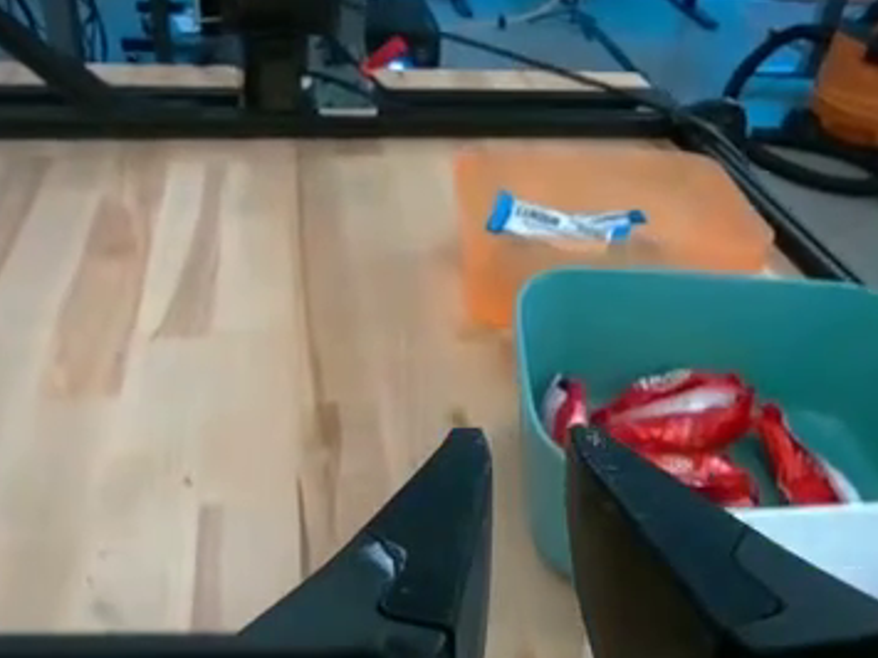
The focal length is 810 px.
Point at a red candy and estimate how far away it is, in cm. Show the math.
Location: (683, 411)
Opposite edges: (602, 410), (750, 410)
Size in the image = 750 - 602 = 148 px
True size ≈ 7.3 cm
Distance = focal length × true size / size in the image = 810 × 7.3 / 148 = 40.0 cm
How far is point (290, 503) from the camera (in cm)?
36.6
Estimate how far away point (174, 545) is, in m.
0.34
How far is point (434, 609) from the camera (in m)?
0.06
